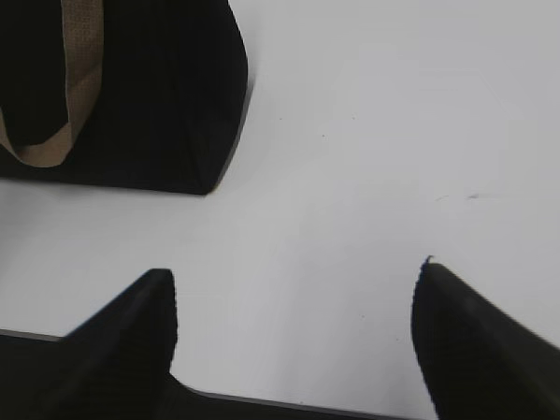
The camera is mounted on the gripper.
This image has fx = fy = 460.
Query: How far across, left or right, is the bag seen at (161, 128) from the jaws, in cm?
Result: Left: 10.0 cm
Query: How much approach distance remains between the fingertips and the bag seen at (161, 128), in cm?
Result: About 25.2 cm
